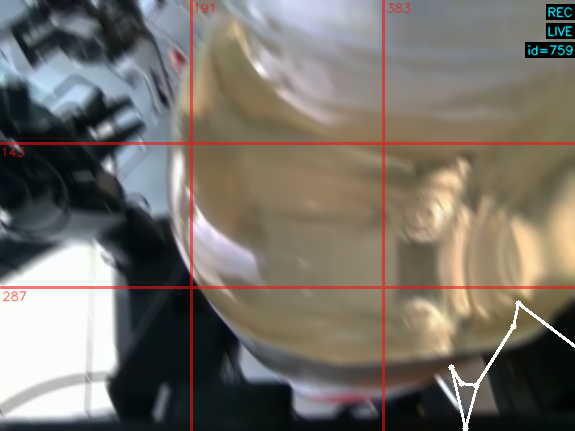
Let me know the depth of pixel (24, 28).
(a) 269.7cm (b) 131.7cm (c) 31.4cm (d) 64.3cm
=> b
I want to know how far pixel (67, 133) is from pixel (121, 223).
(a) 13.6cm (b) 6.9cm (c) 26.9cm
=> a
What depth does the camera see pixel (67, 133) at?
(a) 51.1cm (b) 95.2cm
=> a
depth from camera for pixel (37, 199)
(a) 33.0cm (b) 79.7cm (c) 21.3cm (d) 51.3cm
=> d
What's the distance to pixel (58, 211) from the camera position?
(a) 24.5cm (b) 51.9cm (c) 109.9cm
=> b
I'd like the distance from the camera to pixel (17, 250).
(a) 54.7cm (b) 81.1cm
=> a
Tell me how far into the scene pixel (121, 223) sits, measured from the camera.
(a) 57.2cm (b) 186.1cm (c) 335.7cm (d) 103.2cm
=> a
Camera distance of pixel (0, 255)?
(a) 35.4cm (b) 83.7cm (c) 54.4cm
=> c
